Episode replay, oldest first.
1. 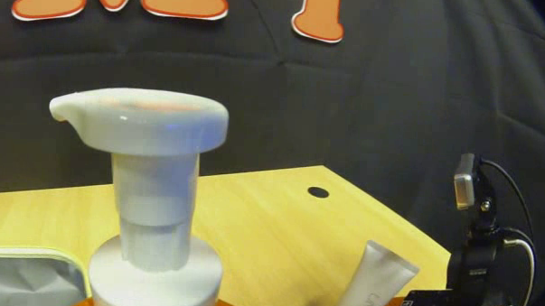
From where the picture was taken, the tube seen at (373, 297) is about 25.0 cm away.
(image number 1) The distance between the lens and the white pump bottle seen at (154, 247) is 7.9 cm.
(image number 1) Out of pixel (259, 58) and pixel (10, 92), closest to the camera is pixel (10, 92).
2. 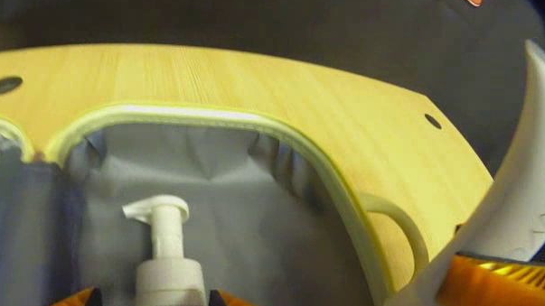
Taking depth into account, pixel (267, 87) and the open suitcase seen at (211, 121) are 23.8 cm apart.
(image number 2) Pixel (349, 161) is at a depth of 39.6 cm.
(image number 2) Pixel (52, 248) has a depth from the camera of 11.9 cm.
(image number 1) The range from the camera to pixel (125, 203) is 7.3 cm.
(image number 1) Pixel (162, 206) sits 7.4 cm from the camera.
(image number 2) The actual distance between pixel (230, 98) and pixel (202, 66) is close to 10.1 cm.
